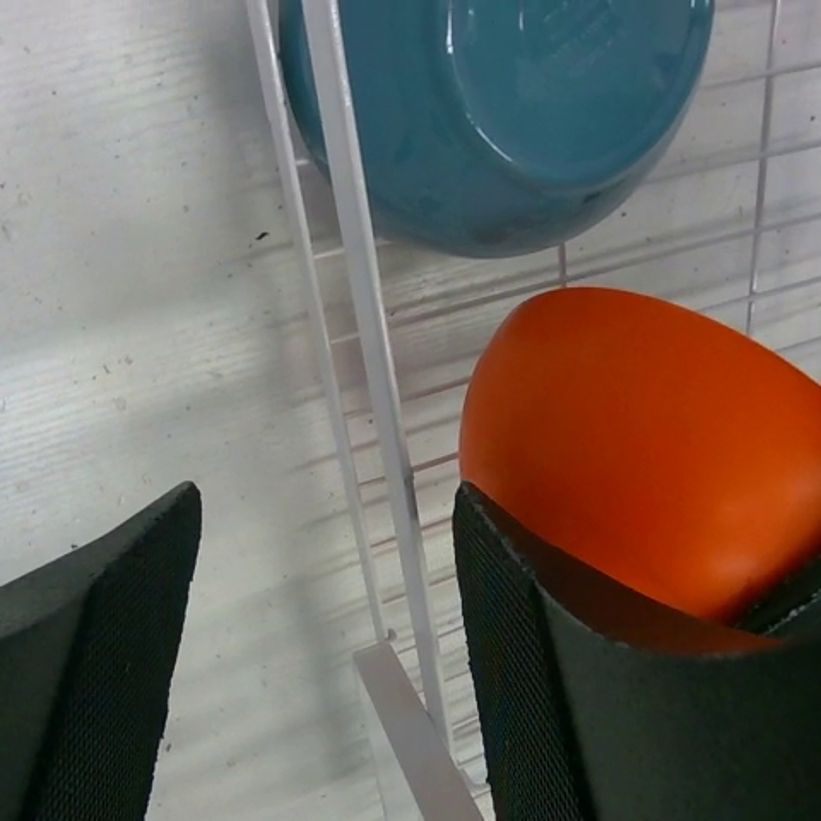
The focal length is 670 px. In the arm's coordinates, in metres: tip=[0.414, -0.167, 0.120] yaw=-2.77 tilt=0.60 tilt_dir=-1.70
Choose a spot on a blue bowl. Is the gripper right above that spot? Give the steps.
Blue bowl: at (513, 118)
Spot straight below the gripper: (238, 391)
Error right in the picture ≈ 0.048 m
Error up in the picture ≈ 0.087 m
Picture right, in the arm's axes = (cos(yaw), sin(yaw)) = (cos(-2.77), sin(-2.77)) = (-0.932, -0.363)
Picture up, in the arm's axes = (-sin(yaw), cos(yaw)) = (0.363, -0.932)
Move = error right · picture right + error up · picture up = 0.048 · (-0.932, -0.363) + 0.087 · (0.363, -0.932) = (-0.013, -0.099) m
Target = tip + move = (0.414, -0.167) + (-0.013, -0.099) = (0.401, -0.266) m
Distance to move = √((-0.013)² + (-0.099)²) = 0.100 m
Lined up (within 0.02 m)? 0.100 ≥ 0.02, so no
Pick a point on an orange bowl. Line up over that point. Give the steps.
Orange bowl: at (643, 437)
Spot straight below the gripper: (238, 391)
Error right in the picture ≈ 0.058 m
Error up in the picture ≈ 0.025 m, ignoring height (the point only appears below the landing spot because of the viewpoint)
Picture right, in the arm's axes = (cos(yaw), sin(yaw)) = (cos(-2.77), sin(-2.77)) = (-0.932, -0.363)
Picture up, in the arm's axes = (-sin(yaw), cos(yaw)) = (0.363, -0.932)
Move = error right · picture right + error up · picture up = 0.058 · (-0.932, -0.363) + 0.025 · (0.363, -0.932) = (-0.045, -0.044) m
Target = tip + move = (0.414, -0.167) + (-0.045, -0.044) = (0.369, -0.211) m
Distance to move = √((-0.045)² + (-0.044)²) = 0.063 m
Lined up before moving (within 0.02 m)? 0.063 ≥ 0.02, so no
